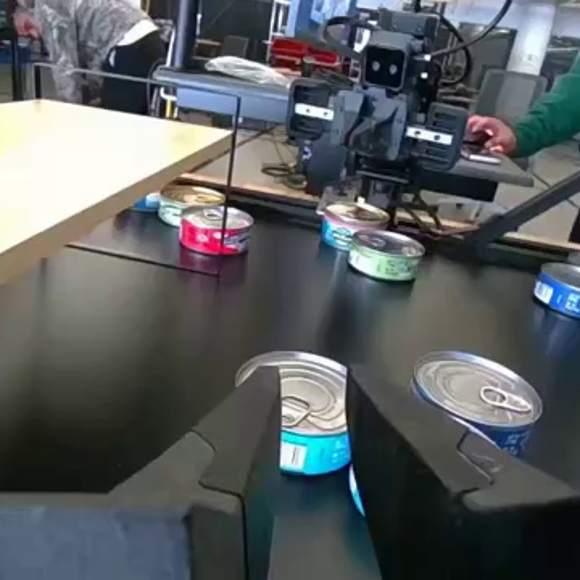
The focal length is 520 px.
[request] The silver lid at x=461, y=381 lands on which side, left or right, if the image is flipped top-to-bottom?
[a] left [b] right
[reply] [b]
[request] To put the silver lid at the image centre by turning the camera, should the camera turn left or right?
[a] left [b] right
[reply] [b]
